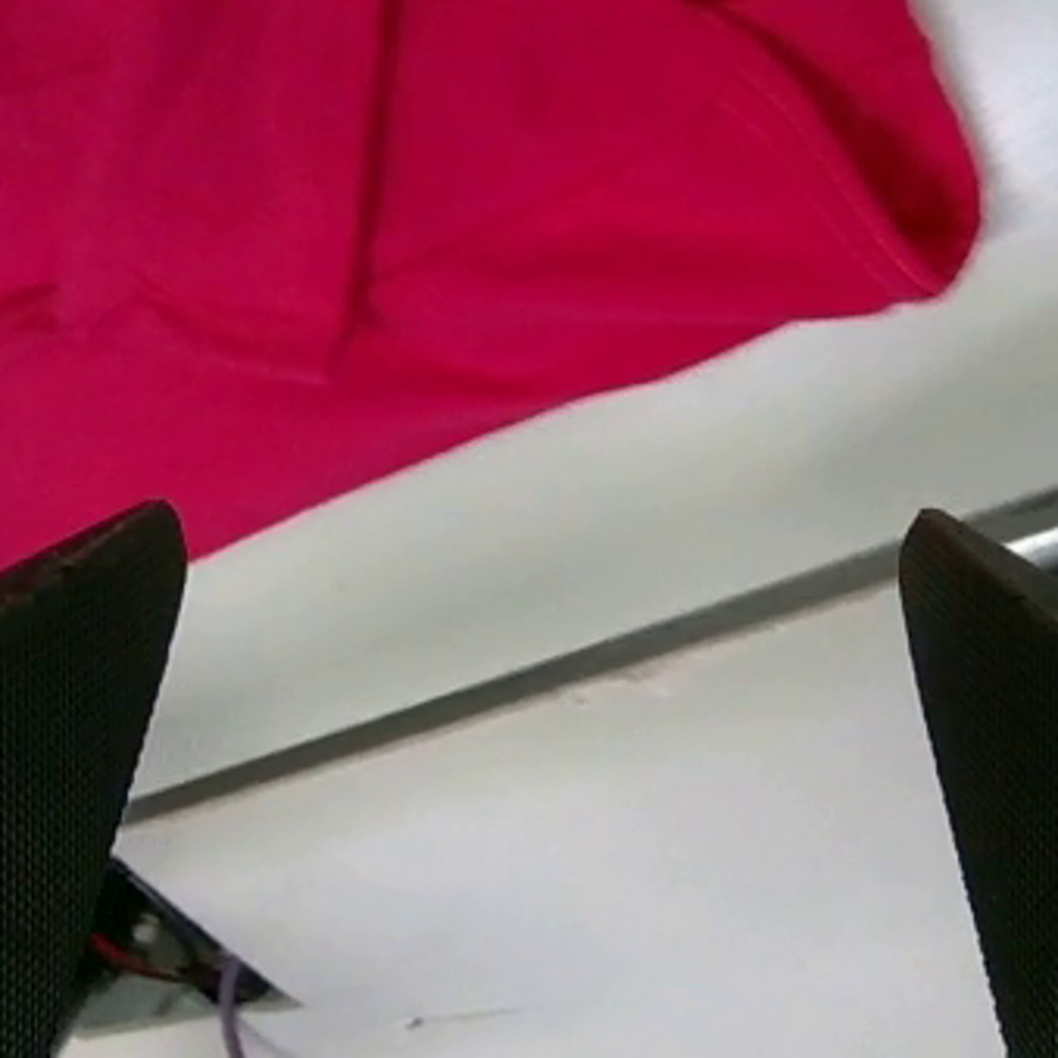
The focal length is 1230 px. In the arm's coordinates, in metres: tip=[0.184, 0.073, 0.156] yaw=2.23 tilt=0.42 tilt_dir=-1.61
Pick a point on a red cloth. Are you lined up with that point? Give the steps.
Red cloth: pixel (216, 73)
Going straight down, the gripper lands at: (774, 114)
Error right in the image ≈ -0.135 m
Error up in the image ≈ -0.008 m (as if seen from straight overhead; perspective puts the point's pixel above the landing spot)
Image right, in the arm's axes = (cos(yaw), sin(yaw)) = (cos(2.23), sin(2.23)) = (-0.612, 0.790)
Image up, in the arm's axes = (-sin(yaw), cos(yaw)) = (-0.790, -0.612)
Move = error right × image right + error up × image up = -0.135 × (-0.612, 0.790) + (-0.008) × (-0.790, -0.612) = (0.089, -0.102) m
Goal = tip + move = (0.184, 0.073) + (0.089, -0.102) = (0.273, -0.029) m
Length of the move = √(0.089² + (-0.102)²) = 0.135 m
Lined up (within 0.02 m)? 0.135 ≥ 0.02, so no
